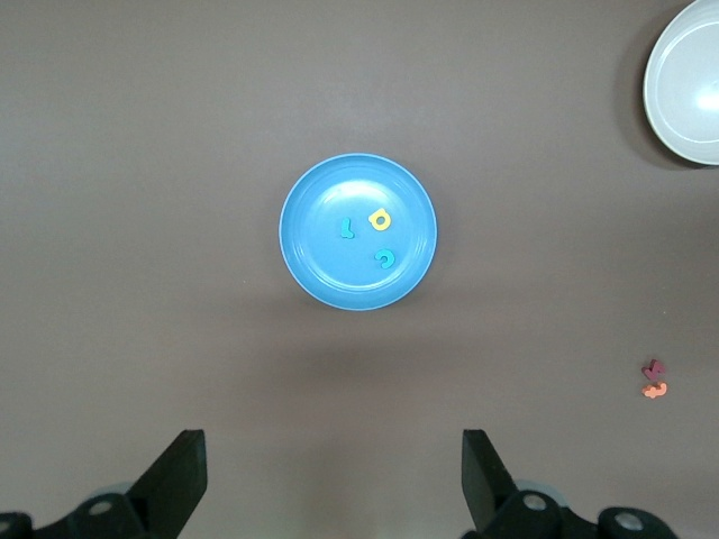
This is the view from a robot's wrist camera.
Width of the blue plate please. Tell me briefly. In reality, the blue plate is 20 cm wide.
